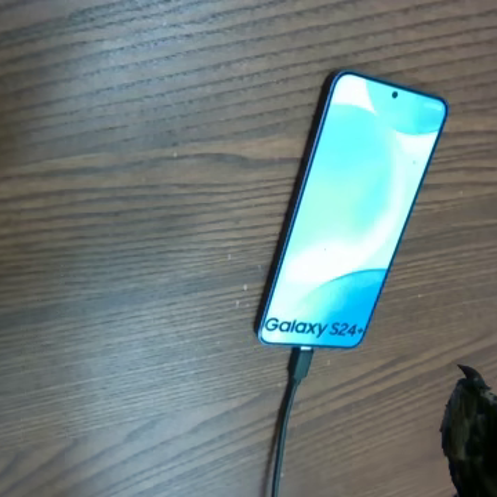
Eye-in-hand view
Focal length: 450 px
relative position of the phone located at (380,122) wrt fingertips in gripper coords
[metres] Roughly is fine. right: 0.10, up: 0.03, forward: 0.17
